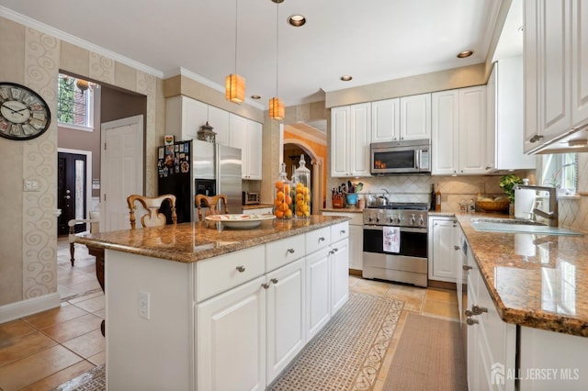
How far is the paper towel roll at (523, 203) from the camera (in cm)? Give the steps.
Edge pixels: (525, 188), (525, 219)
Physical size ≈ 26.4 cm
Size in the image = 219 - 188 = 31 px
Focal length ≈ 290 px
Distance = focal length × physical size / size in the image = 290 × 26.4 / 31 = 247.0 cm
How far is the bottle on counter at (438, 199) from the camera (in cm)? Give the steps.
Edge pixels: (437, 183), (438, 212)
Physical size ≈ 38.2 cm
Size in the image = √((438 - 437)² + (212 - 183)²) = 29 px
Distance = focal length × physical size / size in the image = 290 × 38.2 / 29 = 382.0 cm
